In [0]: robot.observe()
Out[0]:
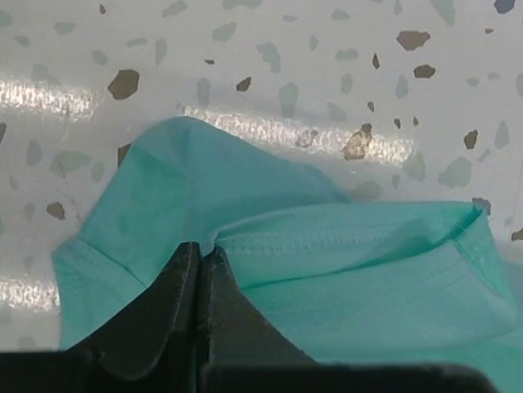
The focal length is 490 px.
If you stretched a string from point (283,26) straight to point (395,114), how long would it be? 8.5 centimeters
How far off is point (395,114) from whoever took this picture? 30.0 centimeters
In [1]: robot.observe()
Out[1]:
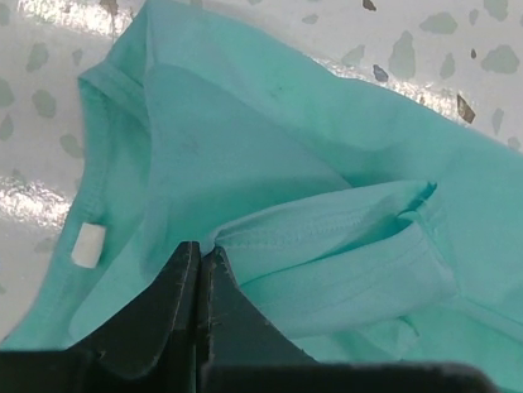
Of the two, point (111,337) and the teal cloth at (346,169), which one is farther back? the teal cloth at (346,169)
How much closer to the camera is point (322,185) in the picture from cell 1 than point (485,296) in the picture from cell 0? 3.9 centimeters
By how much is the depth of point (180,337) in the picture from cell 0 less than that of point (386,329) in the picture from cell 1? 19.5 centimeters
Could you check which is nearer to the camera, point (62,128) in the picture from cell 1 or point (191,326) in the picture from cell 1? point (191,326) in the picture from cell 1
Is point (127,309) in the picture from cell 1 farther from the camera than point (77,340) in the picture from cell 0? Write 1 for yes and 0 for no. 0
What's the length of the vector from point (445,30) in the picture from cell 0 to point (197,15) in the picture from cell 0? 15.1 centimeters
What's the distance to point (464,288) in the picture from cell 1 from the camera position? 28.7 centimeters
